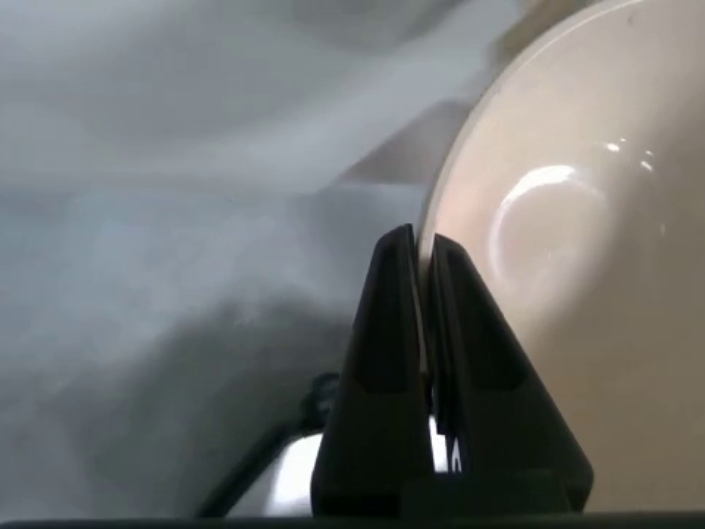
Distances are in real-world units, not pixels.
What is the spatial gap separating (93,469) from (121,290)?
0.244 meters

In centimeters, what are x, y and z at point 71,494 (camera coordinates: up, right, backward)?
(-30.6, -37.2, -66.2)

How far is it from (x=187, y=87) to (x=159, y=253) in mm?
447

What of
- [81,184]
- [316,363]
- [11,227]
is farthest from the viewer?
[316,363]

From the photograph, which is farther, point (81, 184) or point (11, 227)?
point (11, 227)

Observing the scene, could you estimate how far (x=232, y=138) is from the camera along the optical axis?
16.13 inches

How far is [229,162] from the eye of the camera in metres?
0.486

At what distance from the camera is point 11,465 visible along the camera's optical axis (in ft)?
2.109

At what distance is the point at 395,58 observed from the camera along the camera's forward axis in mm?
275

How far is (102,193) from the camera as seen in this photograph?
2.237ft

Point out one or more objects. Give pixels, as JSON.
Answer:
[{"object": "large bowl", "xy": [651, 252]}]

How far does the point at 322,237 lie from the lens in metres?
0.787

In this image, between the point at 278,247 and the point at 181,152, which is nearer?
the point at 181,152

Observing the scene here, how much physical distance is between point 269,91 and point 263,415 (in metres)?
0.555

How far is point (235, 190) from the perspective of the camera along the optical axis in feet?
2.028

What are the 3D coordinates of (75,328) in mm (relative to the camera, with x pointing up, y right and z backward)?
(-85, -369, -669)

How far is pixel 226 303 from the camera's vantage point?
0.735 metres

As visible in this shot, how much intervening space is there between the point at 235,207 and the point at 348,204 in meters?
0.181
